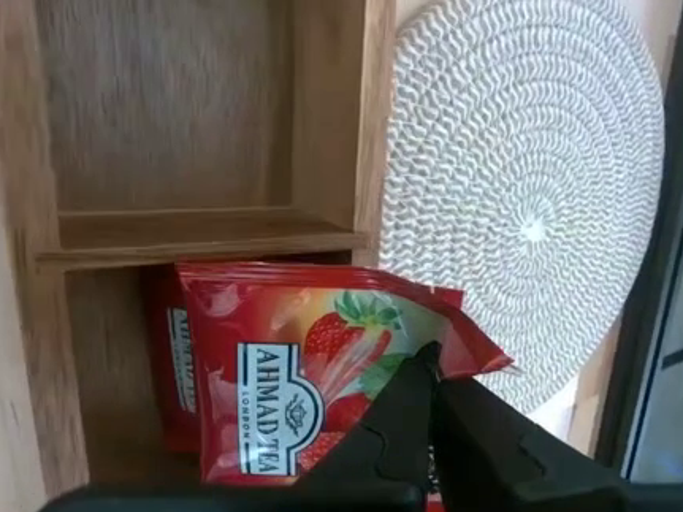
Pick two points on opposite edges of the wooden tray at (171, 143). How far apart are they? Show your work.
Physical span: about 7.5 cm
Edges: (11, 247), (373, 247)
Span in pixels = 373 - 11 = 362 px
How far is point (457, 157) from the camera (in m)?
0.191
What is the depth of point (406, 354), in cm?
10.4
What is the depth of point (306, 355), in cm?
10.3
